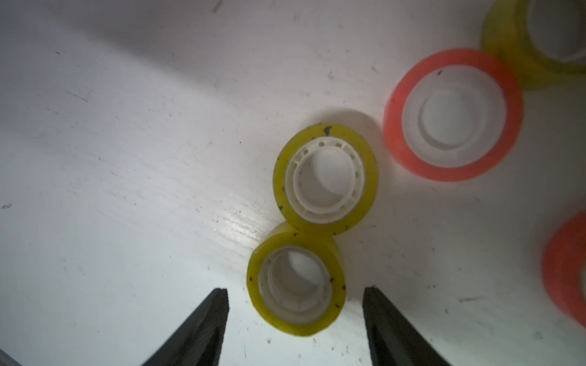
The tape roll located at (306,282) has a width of four centimetres.
